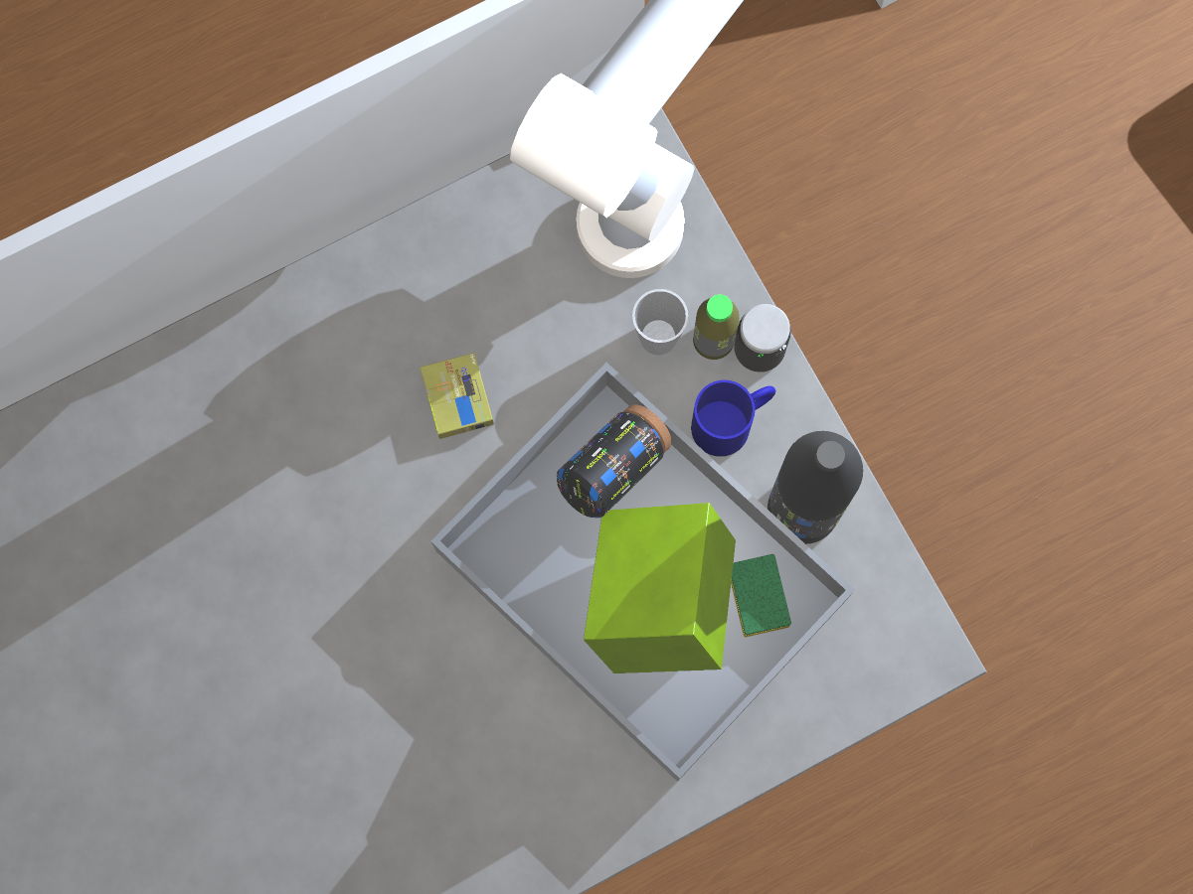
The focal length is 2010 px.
Q: How much distance separates the camera from the mug at (726, 416) in m? Round it.
A: 2.5 metres.
Q: How much distance separates the camera from the sponge at (760, 596) in m? Round it.
A: 2.4 metres.
Q: How much distance separates the camera from the box at (660, 589) in m? Round it.
A: 2.3 metres.
Q: How much distance separates the camera from the surface at (580, 218) in m? Round it.
A: 2.5 metres.
Q: How much distance separates the camera from the surface at (692, 720) in m? Round it.
A: 2.4 metres.
Q: How much distance separates the camera from the surface at (614, 324) in m? Round it.
A: 2.5 metres.
Q: If I'm looking through this camera, how far away is the surface at (741, 389) in m? Round it.
A: 2.4 metres.
Q: If I'm looking through this camera, how far away is the bottle at (716, 327) in m? Round it.
A: 2.4 metres.
